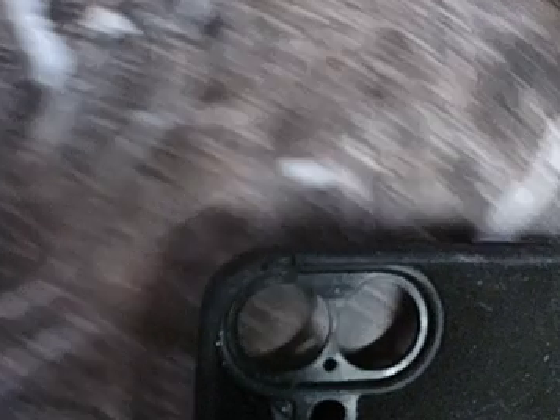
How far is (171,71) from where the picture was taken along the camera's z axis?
3.84 inches

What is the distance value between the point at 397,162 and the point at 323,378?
4.4 centimetres

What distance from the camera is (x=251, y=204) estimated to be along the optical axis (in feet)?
0.327

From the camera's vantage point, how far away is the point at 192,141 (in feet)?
0.322

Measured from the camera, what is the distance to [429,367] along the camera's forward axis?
0.329 feet

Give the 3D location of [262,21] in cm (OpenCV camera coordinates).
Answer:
(-0.3, -3.6, 10.0)

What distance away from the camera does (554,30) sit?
0.111 metres

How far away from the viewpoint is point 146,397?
0.097 meters

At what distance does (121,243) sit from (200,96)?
31mm

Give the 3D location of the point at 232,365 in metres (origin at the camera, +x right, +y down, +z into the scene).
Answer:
(-0.008, 0.028, 0.095)

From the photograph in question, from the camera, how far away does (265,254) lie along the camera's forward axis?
0.099 m

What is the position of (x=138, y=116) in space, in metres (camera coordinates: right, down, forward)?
(-0.026, -0.017, 0.097)

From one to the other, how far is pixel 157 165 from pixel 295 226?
28mm

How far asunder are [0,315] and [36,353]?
1.0 cm

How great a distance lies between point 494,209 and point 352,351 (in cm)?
4.2

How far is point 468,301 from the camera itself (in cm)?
10.2

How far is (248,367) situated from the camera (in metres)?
0.096

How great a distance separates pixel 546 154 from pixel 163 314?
8.8 cm
